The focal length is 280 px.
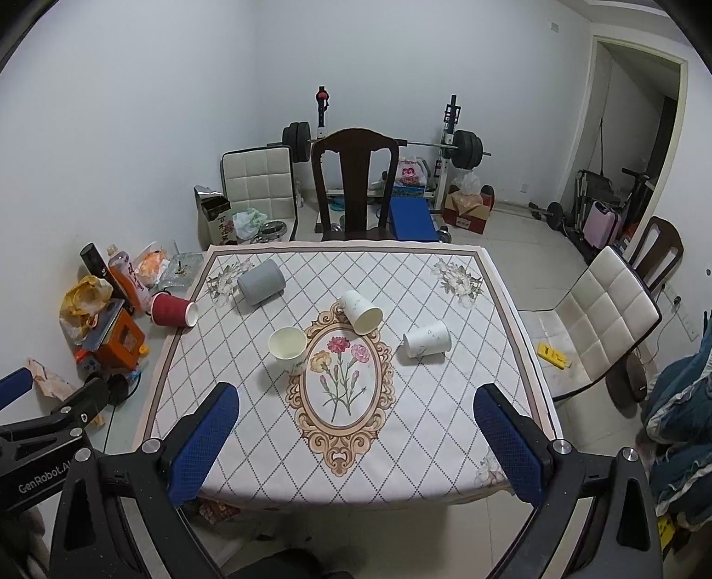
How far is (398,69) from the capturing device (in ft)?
5.73

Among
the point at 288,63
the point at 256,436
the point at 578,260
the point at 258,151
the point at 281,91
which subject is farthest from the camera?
the point at 578,260

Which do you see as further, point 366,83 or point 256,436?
point 366,83

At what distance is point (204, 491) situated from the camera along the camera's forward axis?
0.38 metres

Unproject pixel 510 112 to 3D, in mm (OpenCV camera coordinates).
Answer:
(1404, -1642, 1938)

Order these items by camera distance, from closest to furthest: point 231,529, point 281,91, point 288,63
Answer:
point 231,529, point 288,63, point 281,91

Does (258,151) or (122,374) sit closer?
(122,374)

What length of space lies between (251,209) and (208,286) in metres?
0.91

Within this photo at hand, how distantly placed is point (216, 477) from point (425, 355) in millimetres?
493

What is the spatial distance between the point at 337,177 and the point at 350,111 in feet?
2.10

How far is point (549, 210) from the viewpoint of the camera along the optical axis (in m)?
2.52

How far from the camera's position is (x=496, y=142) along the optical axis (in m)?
2.18

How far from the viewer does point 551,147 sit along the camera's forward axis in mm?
2129

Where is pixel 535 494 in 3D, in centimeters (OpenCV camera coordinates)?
(5.7, 6.3, 5.7)

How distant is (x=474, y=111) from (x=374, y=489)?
8.815ft

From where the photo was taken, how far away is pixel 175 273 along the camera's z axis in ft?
2.52

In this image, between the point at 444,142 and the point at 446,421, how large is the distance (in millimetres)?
2159

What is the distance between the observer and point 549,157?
221.2 cm

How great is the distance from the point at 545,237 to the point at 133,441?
319.7 cm

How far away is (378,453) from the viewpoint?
449 mm

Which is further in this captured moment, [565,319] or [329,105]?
[329,105]

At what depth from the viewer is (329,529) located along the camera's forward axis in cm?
79.9

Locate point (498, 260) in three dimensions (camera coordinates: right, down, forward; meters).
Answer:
(1.119, -0.238, 2.028)
